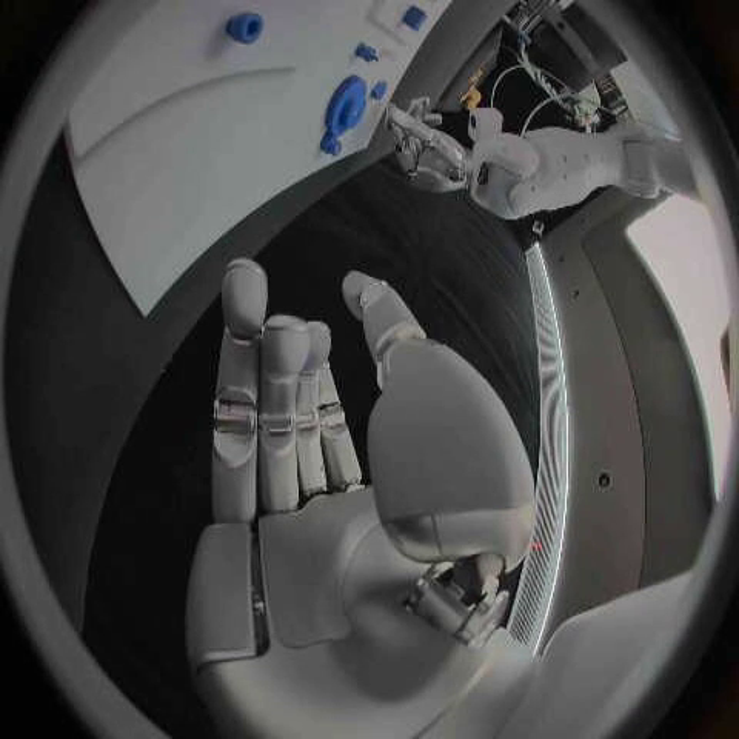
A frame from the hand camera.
What's the camera's distance to point (199, 244)? Reply in plain English.

Relative to the camera, point (199, 244) sits at a depth of 13.6 cm.

how far away is point (202, 179) from the camera in this shot
Reply in plain English.

The camera sees point (202, 179) at a depth of 9.7 cm.

How far off is point (262, 150) from whoever took this picture? Reply in plain English.

The range from the camera to point (262, 150) is 12.9 cm.

Give me the depth of point (188, 316). Reply in plain English.

Point (188, 316) has a depth from the camera of 18.7 cm.

Any idea how far point (199, 244) is from point (262, 150)? Reply in plain English.

The 3D distance between point (199, 244) and point (262, 150) comes to 8.5 cm.

